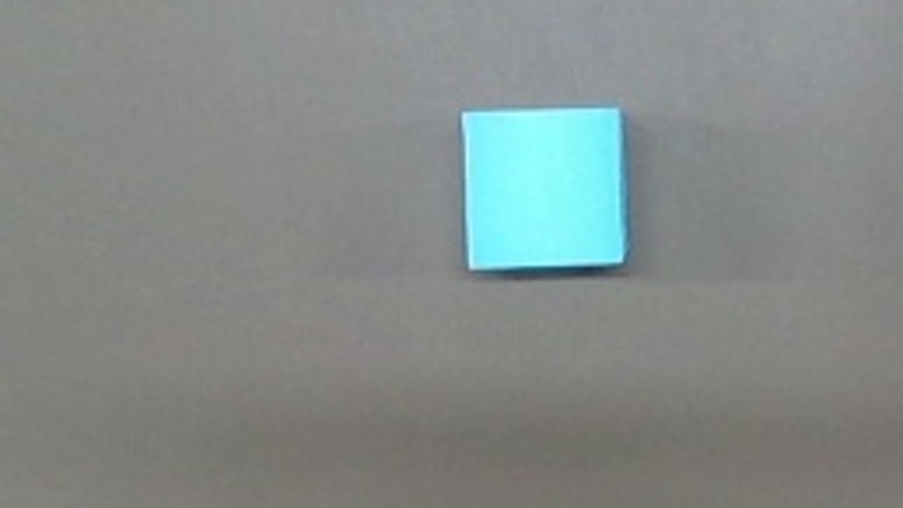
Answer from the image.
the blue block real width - 6.4cm
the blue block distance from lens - 52.7cm
